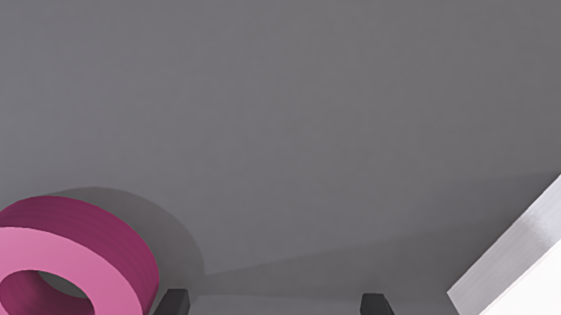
<question>Distance and direction, both horizontal and vertical, from the gripper's aim to the roll of tape @ 41,307? Round it.</question>
<answer>Go 9 cm to the left and 0 cm down.</answer>
<question>I need to center on the block @ 545,269. Shift left or right?</question>
<answer>Hmm, right.</answer>
<question>Give me the range from the camera to the roll of tape @ 41,307. Round it.</question>
<answer>The depth is 13 cm.</answer>
<question>Estimate depth: the block @ 545,269. Round it.</question>
<answer>The camera is 10 cm from the block @ 545,269.</answer>
